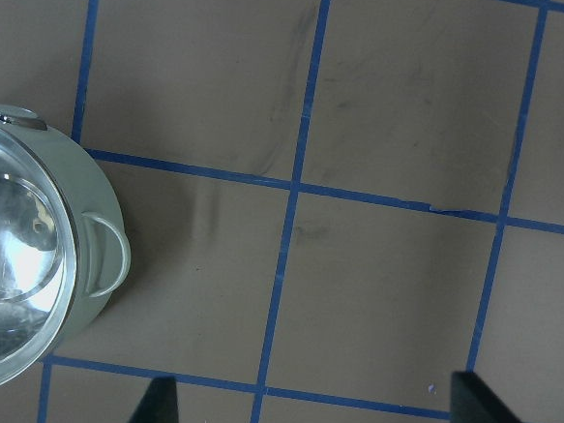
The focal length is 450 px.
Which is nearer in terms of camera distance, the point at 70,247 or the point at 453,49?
the point at 70,247

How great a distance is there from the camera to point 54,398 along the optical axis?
51.1 cm

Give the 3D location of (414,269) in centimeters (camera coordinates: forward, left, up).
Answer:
(50.9, -15.1, -6.6)

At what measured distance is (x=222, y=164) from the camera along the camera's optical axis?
49.2 cm

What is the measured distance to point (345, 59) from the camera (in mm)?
485

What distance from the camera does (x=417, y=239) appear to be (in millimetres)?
505

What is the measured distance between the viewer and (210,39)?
479mm

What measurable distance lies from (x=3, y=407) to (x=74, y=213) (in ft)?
1.011

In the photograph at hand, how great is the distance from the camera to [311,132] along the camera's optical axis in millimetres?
491

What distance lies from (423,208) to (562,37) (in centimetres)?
24.0

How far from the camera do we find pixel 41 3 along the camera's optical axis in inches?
18.53

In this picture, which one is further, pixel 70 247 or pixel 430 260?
pixel 430 260

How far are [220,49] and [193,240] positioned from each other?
0.209 meters

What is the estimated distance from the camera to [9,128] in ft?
1.185

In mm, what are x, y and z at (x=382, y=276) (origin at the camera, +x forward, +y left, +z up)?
(508, -114, -74)

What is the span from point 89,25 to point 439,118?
1.280ft

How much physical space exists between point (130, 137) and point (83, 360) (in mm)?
259

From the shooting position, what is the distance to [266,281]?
1.657ft

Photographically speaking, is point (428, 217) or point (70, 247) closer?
point (70, 247)

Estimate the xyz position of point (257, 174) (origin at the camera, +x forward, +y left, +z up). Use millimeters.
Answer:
(494, 27, 41)

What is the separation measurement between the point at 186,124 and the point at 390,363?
1.171 feet
